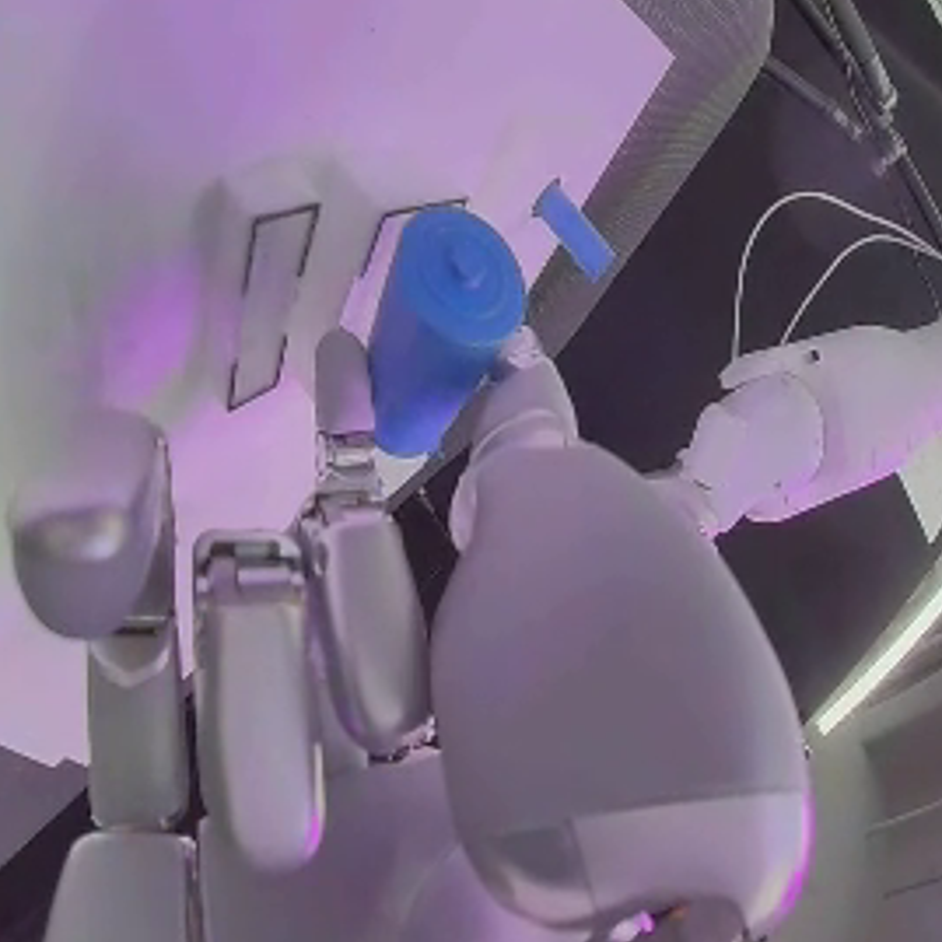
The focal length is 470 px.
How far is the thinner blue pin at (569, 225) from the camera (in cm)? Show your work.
Actual span ≈ 4.1 cm
Edges: (544, 194), (605, 270)
Apparent span = √((605 − 544)² + (270 − 194)²) = 97 px
Depth = focal length × actual span / apparent span = 470 × 4.1 / 97 = 19.9 cm
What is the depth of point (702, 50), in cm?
24.9
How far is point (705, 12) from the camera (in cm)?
20.5
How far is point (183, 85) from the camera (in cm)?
6.4
